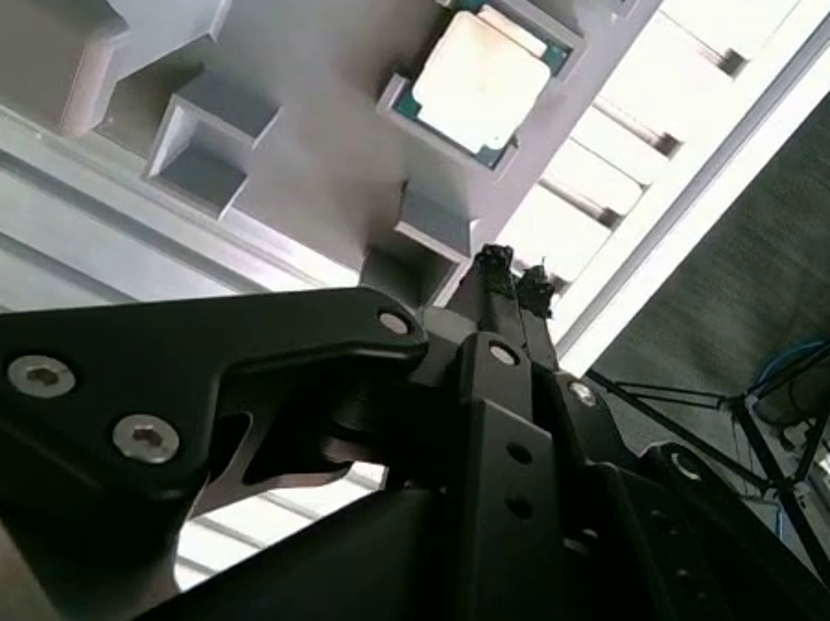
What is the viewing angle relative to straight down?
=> 29°
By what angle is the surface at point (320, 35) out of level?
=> 1°
